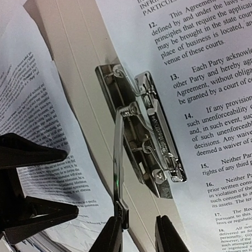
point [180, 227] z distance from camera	5.1 inches
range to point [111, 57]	4.6 inches
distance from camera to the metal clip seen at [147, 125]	4.5 inches
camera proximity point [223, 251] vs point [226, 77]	point [226, 77]
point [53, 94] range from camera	6.1 inches
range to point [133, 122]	4.7 inches
